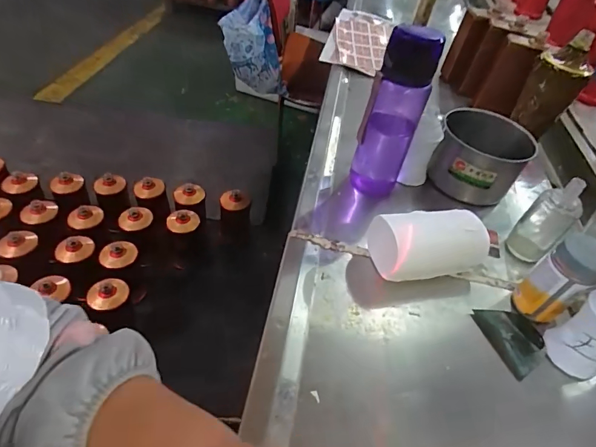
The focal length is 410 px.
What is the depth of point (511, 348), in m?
0.452
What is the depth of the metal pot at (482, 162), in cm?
62.9
